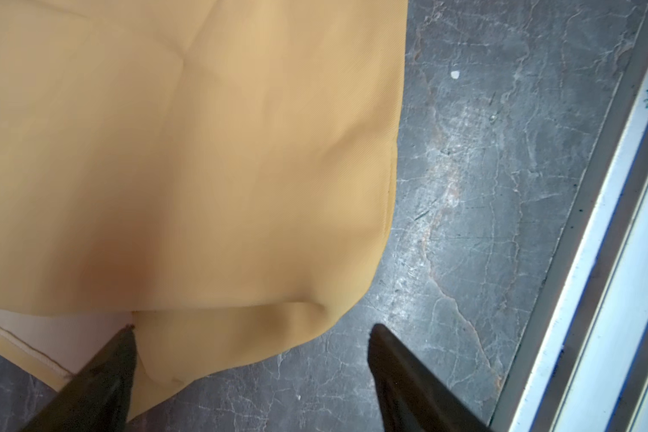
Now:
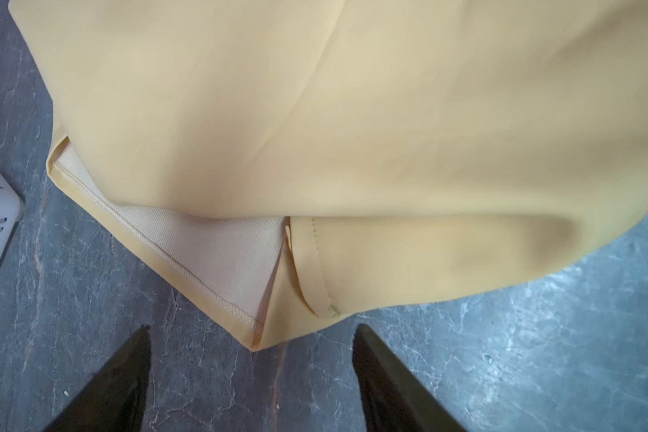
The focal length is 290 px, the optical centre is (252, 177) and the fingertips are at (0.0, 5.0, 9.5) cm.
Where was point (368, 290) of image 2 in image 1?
[196, 363]
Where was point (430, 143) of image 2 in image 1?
[236, 235]
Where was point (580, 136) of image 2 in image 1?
[330, 230]
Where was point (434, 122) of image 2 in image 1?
[240, 214]
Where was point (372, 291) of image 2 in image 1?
[198, 364]
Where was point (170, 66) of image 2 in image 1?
out of view
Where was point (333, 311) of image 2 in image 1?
[176, 382]
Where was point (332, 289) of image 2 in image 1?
[171, 366]
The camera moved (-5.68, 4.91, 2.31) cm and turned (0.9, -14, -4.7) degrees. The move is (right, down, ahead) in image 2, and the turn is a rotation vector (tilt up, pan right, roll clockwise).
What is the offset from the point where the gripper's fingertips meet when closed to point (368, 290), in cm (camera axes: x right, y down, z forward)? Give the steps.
In image 1: (196, 363)
Lens distortion: small
Without the rotation = (196, 363) rotated by (-0.9, 14, 4.7) degrees = (252, 363)
Parallax in x = 252 - 368 = -116 px
Pixels from centre = 252 - 252 = 0 px
Depth = (focal length × move right - pixels from centre × move ahead) / parallax = (290 × (-5.68) - 0 × 2.31) / (-116) = (-1647.2 - 0) / (-116) = -1647.2 / (-116) = 14.2 cm
Right of the camera ≈ 5.7 cm
Down from the camera ≈ 5.2 cm
From the fingertips = (right, down, depth) - fingertips = (5.7, 5.2, 14.2) - (0.0, 5.0, 9.5) = (5.7, 0.2, 4.7) cm
Between the fingers? no
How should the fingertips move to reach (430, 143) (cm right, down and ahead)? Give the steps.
In image 1: (236, 235)
Lens distortion: small
Without the rotation = (236, 235) rotated by (-0.9, 14, 4.7) degrees = (302, 242)
Parallax in x = 302 - 430 = -128 px
Pixels from centre = 302 - 252 = 50 px
Depth = (focal length × move right - pixels from centre × move ahead) / parallax = (290 × (-5.68) - 50 × 2.31) / (-128) = (-1647.2 - 115.5) / (-128) = -1762.7 / (-128) = 13.8 cm
Right of the camera = (x - centre x) × depth / focal length = (430 - 252) × 13.8 / 290 = 8.5 cm
Down from the camera = (y - centre y) × depth / focal length = (143 - 177) × 13.8 / 290 = -1.6 cm
From the fingertips = (right, down, depth) - fingertips = (8.5, -1.6, 13.8) - (0.0, 5.0, 9.5) = (8.5, -6.6, 4.3) cm
Between the fingers? no
